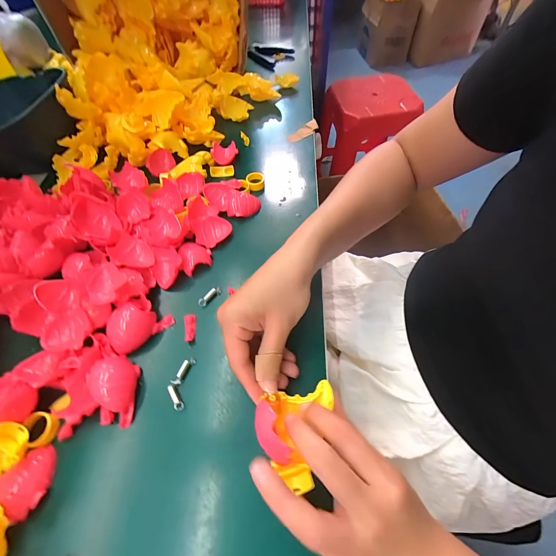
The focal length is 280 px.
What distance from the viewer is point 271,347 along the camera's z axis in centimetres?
21.5

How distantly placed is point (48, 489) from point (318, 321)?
0.838 ft

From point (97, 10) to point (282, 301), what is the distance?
577 millimetres

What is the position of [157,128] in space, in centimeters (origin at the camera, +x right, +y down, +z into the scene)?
(-17.7, -22.0, 40.8)

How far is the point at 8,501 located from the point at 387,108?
135.3 cm

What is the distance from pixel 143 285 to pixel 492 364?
36.1 cm

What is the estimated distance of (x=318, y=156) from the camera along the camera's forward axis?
49.8 centimetres

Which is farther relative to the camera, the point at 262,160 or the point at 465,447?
the point at 262,160

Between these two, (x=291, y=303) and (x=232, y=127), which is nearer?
(x=291, y=303)

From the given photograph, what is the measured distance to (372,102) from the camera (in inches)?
41.72

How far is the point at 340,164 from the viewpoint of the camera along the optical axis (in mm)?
1432

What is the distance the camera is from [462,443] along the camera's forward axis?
0.276 meters

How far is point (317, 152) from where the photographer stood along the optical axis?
19.05 inches

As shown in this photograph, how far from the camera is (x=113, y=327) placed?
0.840 ft

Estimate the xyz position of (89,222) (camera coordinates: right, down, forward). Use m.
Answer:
(-0.207, -0.061, 0.304)

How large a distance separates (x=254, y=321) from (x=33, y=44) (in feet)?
2.719

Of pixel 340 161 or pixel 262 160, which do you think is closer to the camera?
pixel 262 160

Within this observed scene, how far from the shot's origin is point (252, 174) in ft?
1.257

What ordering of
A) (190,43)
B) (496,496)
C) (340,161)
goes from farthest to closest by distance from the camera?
(340,161), (190,43), (496,496)

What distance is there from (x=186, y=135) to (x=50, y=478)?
417 millimetres

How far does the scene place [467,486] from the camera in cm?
27.6

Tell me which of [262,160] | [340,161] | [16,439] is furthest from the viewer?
[340,161]

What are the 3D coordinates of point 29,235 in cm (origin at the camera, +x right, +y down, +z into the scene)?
(-26.7, -4.5, 29.8)
